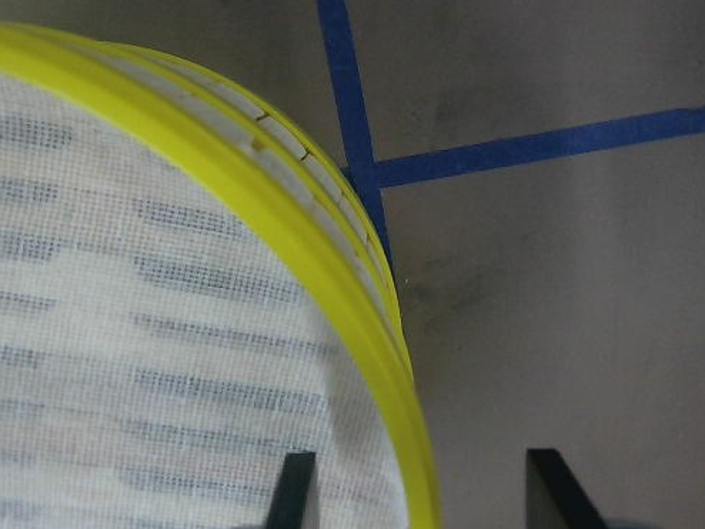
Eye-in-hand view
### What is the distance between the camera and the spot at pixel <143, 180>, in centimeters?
Approx. 15.2 cm

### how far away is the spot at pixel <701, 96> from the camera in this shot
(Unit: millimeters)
Approx. 227 mm

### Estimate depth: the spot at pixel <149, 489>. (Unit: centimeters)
Approx. 17.4 cm

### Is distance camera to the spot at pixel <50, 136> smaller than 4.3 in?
No

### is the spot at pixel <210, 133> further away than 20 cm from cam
No

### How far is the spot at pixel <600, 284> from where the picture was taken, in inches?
Approx. 9.7 in

